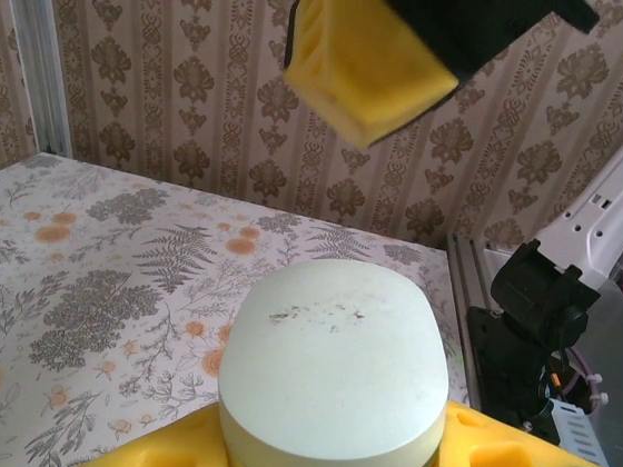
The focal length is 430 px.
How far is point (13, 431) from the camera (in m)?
0.334
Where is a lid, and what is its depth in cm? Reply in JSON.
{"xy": [334, 383], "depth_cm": 6.6}
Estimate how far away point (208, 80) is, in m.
0.691
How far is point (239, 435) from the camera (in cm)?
6.3
